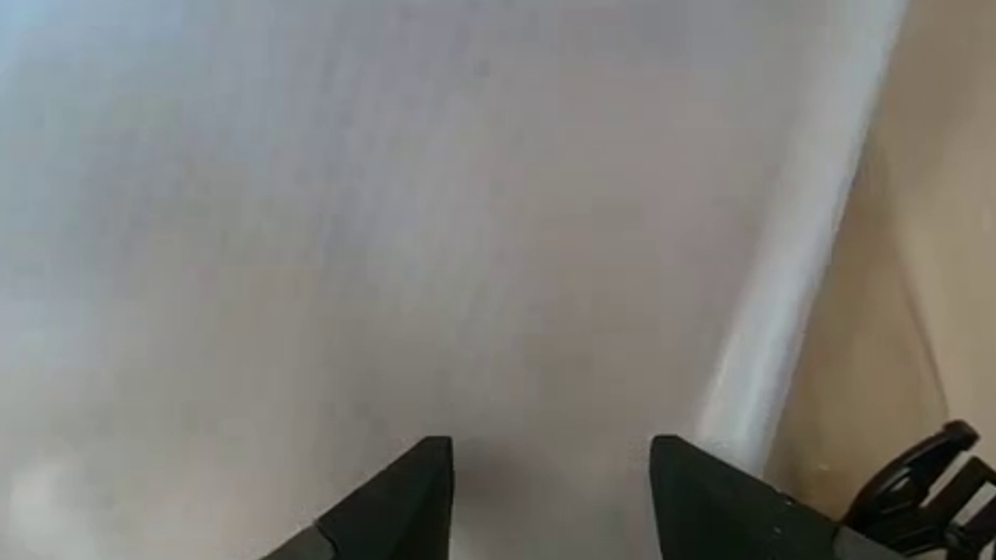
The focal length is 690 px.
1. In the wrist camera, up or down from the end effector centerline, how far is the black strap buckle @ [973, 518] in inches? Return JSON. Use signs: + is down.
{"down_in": 0.2}
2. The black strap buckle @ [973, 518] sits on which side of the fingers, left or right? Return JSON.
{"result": "right"}
